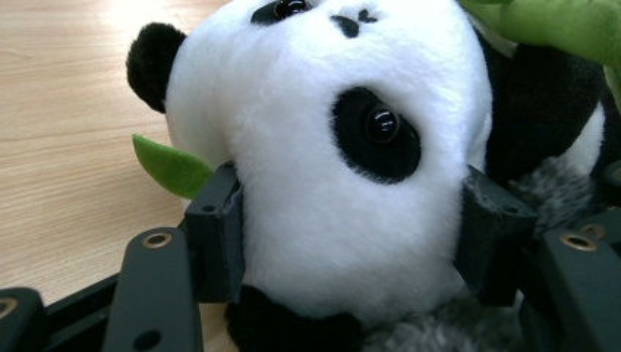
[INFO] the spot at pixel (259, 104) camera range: 84 mm.
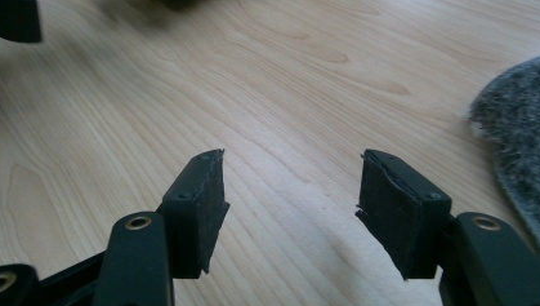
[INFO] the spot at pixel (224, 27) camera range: 247 mm.
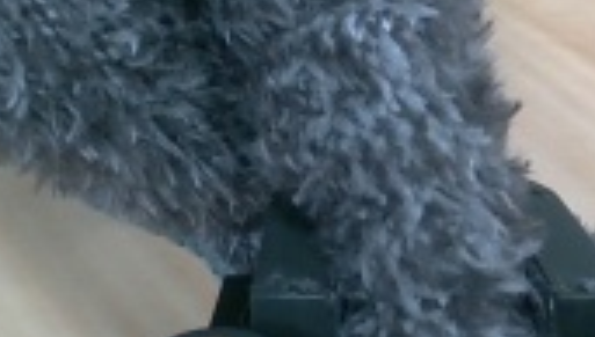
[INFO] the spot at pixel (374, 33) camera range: 85 mm.
